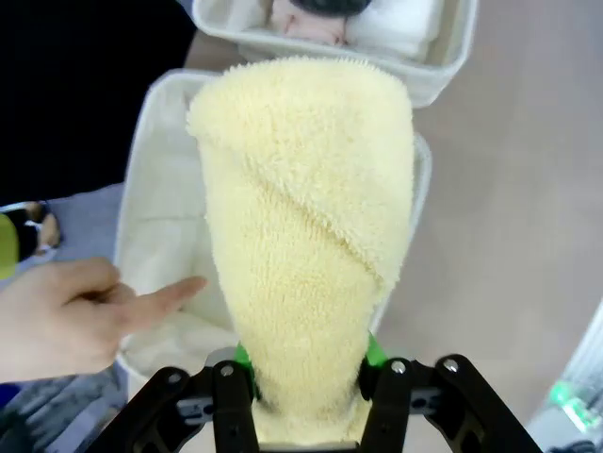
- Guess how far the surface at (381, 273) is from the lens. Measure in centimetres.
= 10.1
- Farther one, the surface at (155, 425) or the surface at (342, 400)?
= surface at (342, 400)
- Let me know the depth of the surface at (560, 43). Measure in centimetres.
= 26.7
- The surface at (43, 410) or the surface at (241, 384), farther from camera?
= surface at (43, 410)
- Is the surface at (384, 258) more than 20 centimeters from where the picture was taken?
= no
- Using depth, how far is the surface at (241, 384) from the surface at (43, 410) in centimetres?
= 160.8
